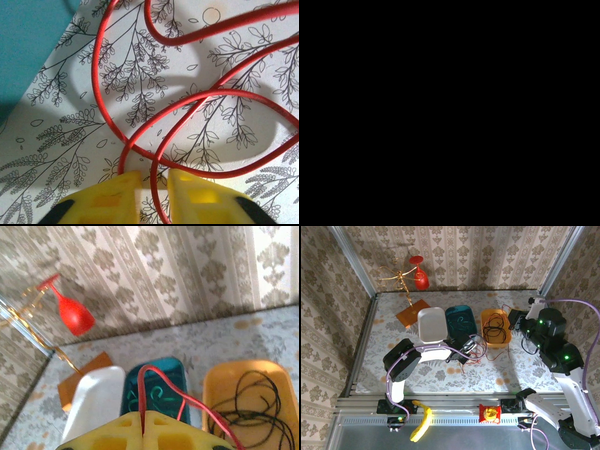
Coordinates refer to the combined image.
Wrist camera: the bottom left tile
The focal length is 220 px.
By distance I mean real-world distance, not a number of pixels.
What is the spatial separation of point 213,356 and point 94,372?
35.3 cm

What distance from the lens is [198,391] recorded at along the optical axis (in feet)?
1.819

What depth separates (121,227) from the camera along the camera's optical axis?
0.554 m

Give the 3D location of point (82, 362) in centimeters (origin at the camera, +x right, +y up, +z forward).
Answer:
(-25.9, -9.3, 82.9)

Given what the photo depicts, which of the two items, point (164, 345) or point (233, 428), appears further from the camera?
point (164, 345)

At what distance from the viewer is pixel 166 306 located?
0.719m

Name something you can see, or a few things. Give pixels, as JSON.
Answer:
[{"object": "red cable", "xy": [183, 396]}]

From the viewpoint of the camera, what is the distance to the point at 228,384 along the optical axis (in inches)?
20.63

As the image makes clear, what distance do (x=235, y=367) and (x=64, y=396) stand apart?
0.537 m

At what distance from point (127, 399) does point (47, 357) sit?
631 millimetres

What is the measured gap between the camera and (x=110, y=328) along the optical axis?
0.847 meters

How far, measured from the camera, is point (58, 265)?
0.673m

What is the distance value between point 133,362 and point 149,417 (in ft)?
2.096

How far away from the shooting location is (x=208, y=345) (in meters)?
0.639

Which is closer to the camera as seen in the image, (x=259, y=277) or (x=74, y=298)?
(x=259, y=277)

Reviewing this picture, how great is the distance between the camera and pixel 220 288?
24.90 inches

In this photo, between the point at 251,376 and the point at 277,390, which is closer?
the point at 277,390

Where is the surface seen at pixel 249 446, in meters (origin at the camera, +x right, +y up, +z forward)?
(0.191, -0.208, 0.423)
